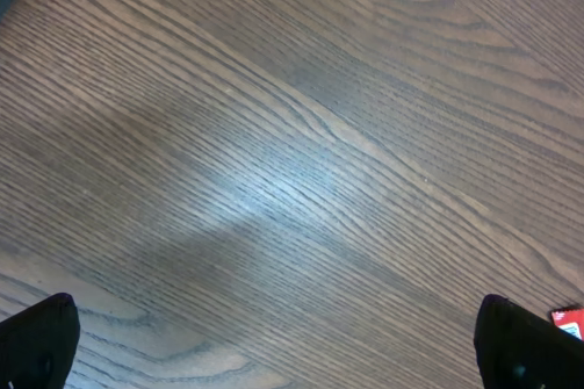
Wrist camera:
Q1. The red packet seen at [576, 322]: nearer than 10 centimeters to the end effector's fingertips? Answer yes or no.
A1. No.

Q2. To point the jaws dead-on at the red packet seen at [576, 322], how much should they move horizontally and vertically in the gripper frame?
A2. Right by 23.1 centimeters, down by 14.7 centimeters.

